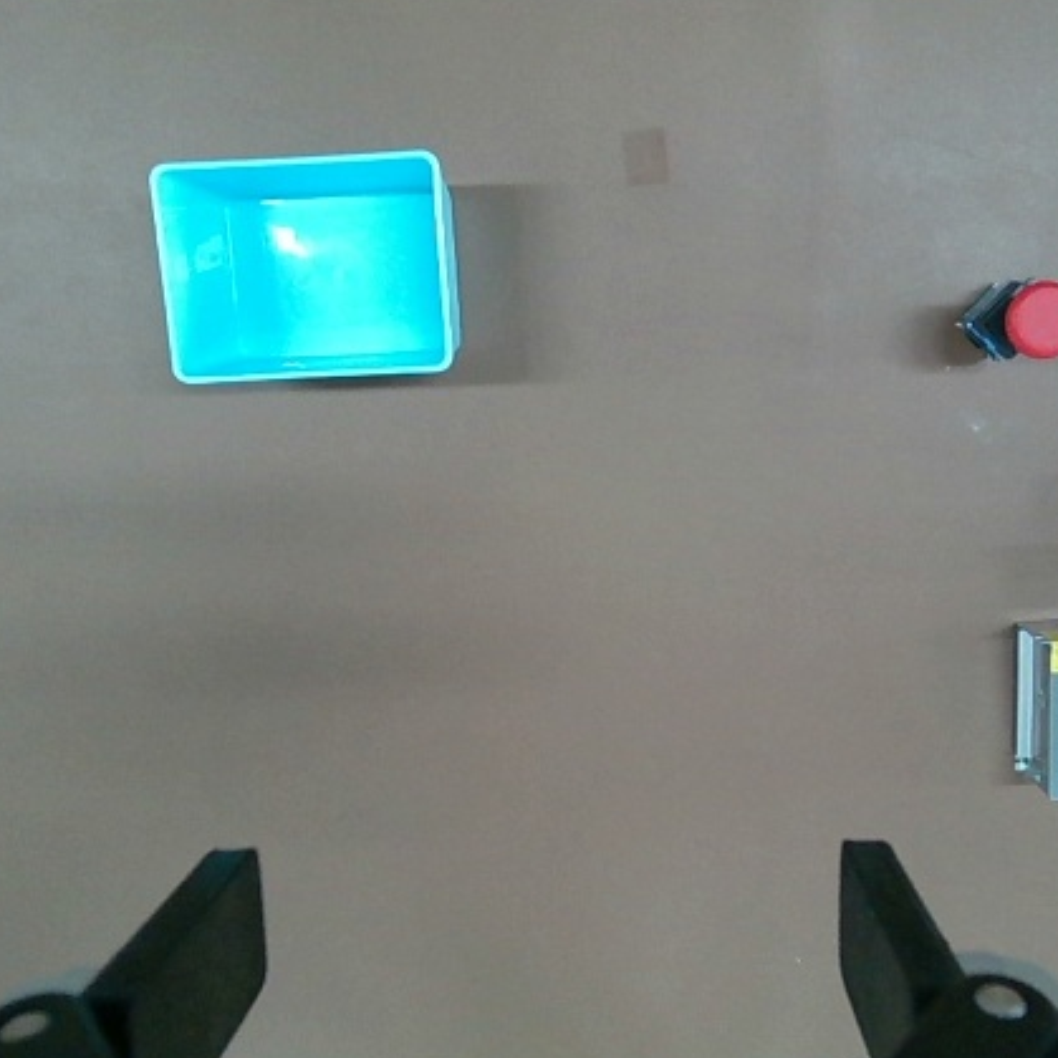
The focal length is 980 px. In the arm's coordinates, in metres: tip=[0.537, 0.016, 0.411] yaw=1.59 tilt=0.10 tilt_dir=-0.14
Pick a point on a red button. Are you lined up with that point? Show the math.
Red button: pixel (1041, 321)
Spot straight below the gripper: (612, 472)
Offset right in the picture ≈ 0.218 m
Offset up in the picture ≈ 0.084 m
Picture right, in the arm's axes = (cos(yaw), sin(yaw)) = (cos(1.59), sin(1.59)) = (-0.019, 1.000)
Picture up, in the arm's axes = (-sin(yaw), cos(yaw)) = (-1.000, -0.019)
Move = offset right · picture right + offset up · picture up = 0.218 · (-0.019, 1.000) + 0.084 · (-1.000, -0.019) = (-0.088, 0.216) m
Target = tip + move = (0.537, 0.016) + (-0.088, 0.216) = (0.449, 0.232) m
Length of the move = √((-0.088)² + 0.216²) = 0.233 m
Lined up (within 0.02 m)? 0.233 ≥ 0.02, so no
